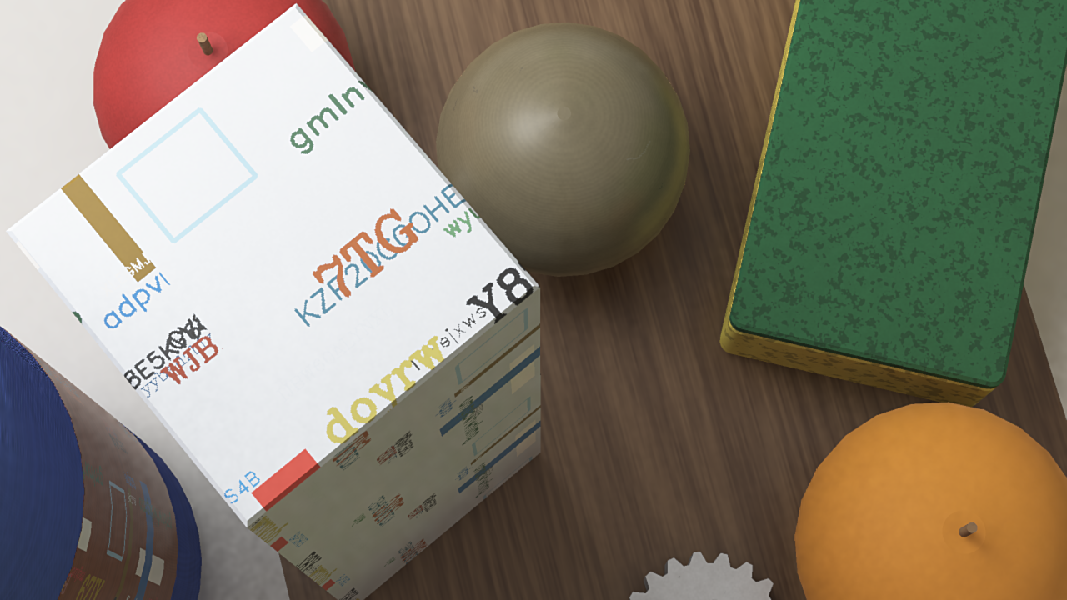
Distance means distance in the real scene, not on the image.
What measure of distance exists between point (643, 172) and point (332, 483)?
17.6cm

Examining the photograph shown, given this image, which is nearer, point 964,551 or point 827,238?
point 964,551

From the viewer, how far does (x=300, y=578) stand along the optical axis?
58.8 cm

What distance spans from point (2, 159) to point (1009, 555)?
29.4cm

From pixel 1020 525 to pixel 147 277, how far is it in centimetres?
23.8

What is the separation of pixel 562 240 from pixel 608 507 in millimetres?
81

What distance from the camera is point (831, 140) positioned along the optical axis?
57.3 cm

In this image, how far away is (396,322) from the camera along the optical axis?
0.385 m

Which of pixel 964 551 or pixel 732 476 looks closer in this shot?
pixel 964 551

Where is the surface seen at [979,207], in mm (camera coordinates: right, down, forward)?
(116, -24, 570)

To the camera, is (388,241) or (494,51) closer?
(388,241)

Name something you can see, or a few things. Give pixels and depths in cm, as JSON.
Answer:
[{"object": "ball", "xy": [566, 147], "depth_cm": 54.4}]

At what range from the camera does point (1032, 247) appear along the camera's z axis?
60.6cm

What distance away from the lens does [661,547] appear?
1.934 feet

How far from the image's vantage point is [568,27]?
0.565 metres

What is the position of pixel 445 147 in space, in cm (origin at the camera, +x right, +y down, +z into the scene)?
(-2.3, -3.9, 56.4)

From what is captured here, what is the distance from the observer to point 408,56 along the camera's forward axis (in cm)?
61.8

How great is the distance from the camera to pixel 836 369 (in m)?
0.586
